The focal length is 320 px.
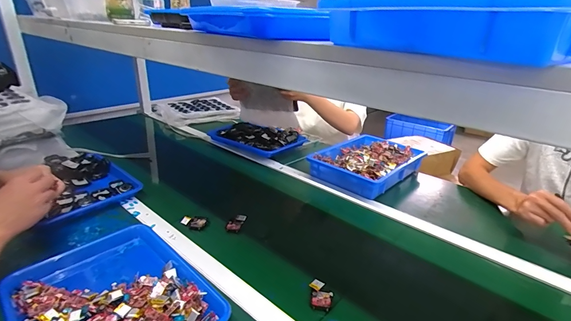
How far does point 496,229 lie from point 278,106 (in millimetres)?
728

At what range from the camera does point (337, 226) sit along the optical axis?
1204 millimetres

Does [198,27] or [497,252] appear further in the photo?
[497,252]

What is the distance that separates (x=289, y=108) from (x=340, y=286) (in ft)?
2.300

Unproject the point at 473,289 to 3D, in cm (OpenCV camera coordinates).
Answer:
(69.0, 47.1, 117.5)

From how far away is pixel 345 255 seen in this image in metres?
1.225

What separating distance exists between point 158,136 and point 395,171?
1077mm

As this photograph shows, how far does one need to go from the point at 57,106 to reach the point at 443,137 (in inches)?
100.44

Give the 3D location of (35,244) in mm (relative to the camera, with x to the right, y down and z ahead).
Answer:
(-492, 165, 630)

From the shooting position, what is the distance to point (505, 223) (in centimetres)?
79.6

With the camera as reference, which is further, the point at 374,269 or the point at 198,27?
the point at 374,269

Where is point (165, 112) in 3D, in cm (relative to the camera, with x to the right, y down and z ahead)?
(-52.5, -21.2, 140.2)

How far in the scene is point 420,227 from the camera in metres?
0.788

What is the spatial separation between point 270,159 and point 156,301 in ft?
2.003

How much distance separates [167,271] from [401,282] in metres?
0.968

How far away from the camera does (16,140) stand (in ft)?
2.834

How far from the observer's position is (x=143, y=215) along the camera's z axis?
2.448 ft

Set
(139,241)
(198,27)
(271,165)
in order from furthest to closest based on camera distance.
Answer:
(271,165), (139,241), (198,27)

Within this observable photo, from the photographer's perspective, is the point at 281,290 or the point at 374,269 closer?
the point at 281,290

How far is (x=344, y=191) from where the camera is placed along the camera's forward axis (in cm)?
92.3

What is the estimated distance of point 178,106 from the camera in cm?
142.7

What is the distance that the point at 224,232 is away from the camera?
27.86 inches

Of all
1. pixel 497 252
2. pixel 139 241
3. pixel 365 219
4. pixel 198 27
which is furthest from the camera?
pixel 365 219
